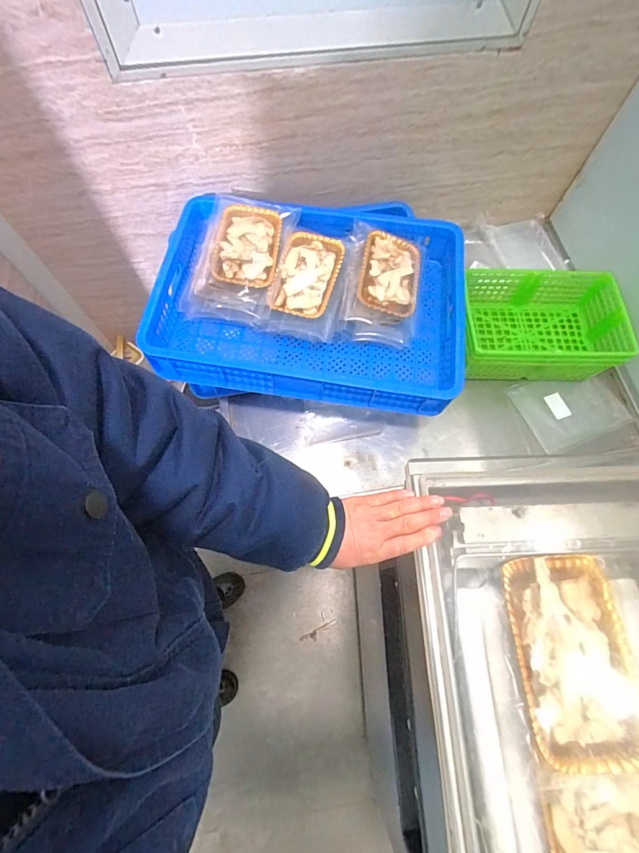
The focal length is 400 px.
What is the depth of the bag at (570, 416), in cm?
92.1
